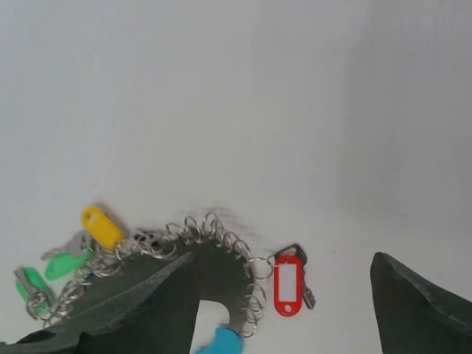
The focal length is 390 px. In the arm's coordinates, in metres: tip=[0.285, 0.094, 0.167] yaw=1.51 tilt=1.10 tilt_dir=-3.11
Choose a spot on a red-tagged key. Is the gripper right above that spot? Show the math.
Red-tagged key: pixel (287, 266)
Going straight down, the gripper lands at: (321, 277)
Gap right in the picture ~ -0.027 m
Gap up in the picture ~ 0.008 m
Picture right, in the arm's axes = (cos(yaw), sin(yaw)) = (cos(1.51), sin(1.51)) = (0.061, 0.998)
Picture up, in the arm's axes = (-sin(yaw), cos(yaw)) = (-0.998, 0.061)
Move = gap right * picture right + gap up * picture up = -0.027 * (0.061, 0.998) + 0.008 * (-0.998, 0.061) = (-0.010, -0.026) m
New position = tip + move = (0.285, 0.094) + (-0.010, -0.026) = (0.275, 0.068) m
Distance to move = sqrt((-0.010)**2 + (-0.026)**2) = 0.028 m
Lined up (within 0.02 m)? 0.028 >= 0.02, so no
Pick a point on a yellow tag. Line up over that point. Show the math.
Yellow tag: pixel (100, 228)
Going straight down, the gripper lands at: (321, 277)
Gap right in the picture ~ -0.190 m
Gap up in the picture ~ 0.043 m
Picture right, in the arm's axes = (cos(yaw), sin(yaw)) = (cos(1.51), sin(1.51)) = (0.061, 0.998)
Picture up, in the arm's axes = (-sin(yaw), cos(yaw)) = (-0.998, 0.061)
Move = gap right * picture right + gap up * picture up = -0.190 * (0.061, 0.998) + 0.043 * (-0.998, 0.061) = (-0.055, -0.187) m
New position = tip + move = (0.285, 0.094) + (-0.055, -0.187) = (0.230, -0.093) m
Distance to move = sqrt((-0.055)**2 + (-0.187)**2) = 0.195 m
Lined up before the move (within 0.02 m)? 0.195 >= 0.02, so no
